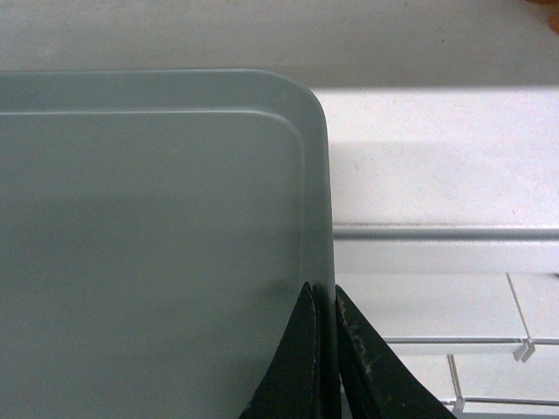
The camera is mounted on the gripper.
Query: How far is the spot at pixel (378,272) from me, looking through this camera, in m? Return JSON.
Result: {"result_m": 0.232}
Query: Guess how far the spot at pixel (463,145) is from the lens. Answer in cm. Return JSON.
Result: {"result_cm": 25.2}
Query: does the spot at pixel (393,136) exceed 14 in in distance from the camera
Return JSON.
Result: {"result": false}
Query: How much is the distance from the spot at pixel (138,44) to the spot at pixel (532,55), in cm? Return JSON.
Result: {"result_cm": 37.3}
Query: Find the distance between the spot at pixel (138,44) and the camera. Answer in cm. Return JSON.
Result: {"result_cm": 34.6}
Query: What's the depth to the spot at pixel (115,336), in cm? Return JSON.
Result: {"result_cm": 10.2}
